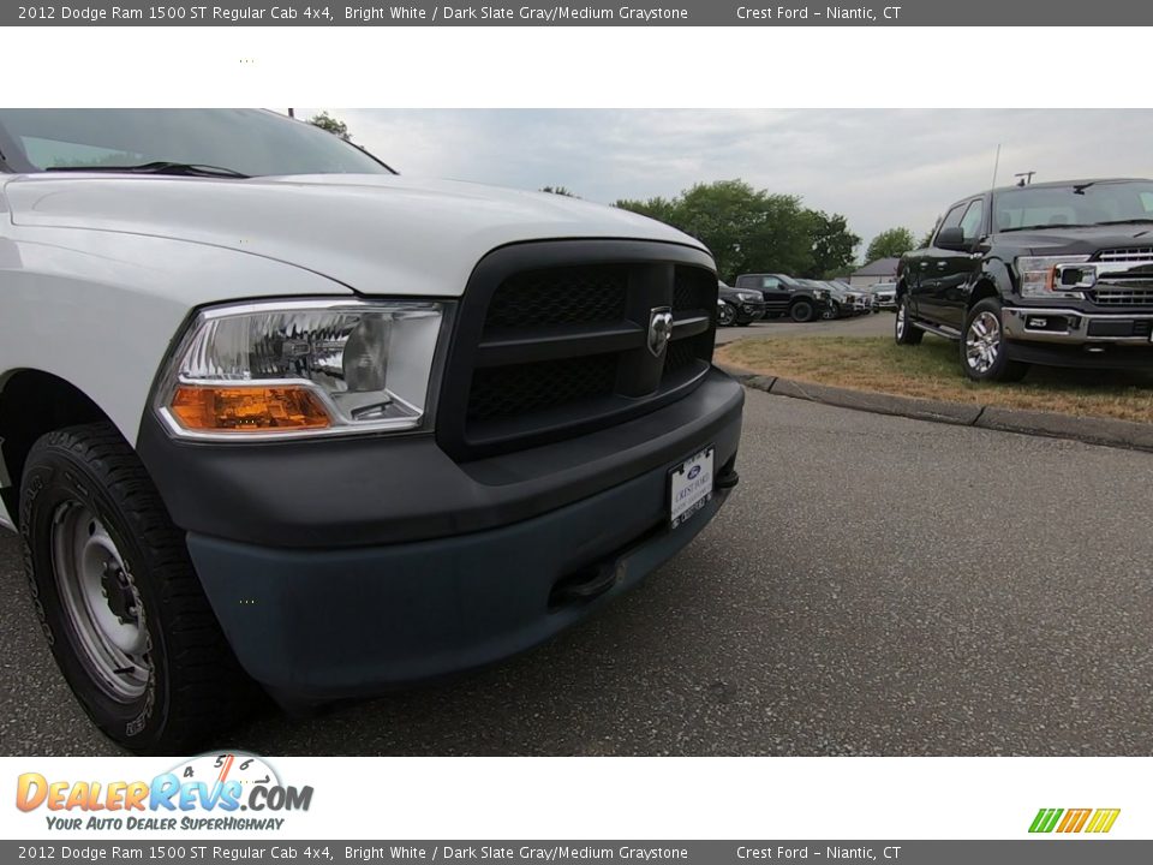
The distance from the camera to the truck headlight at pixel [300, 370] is 4.9 ft.
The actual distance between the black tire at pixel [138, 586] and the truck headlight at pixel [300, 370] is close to 1.8 ft.
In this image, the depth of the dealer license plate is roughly 6.7 ft.
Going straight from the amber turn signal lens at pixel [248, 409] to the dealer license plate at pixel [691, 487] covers 3.6 ft.
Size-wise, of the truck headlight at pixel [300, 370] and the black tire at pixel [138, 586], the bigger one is the black tire.
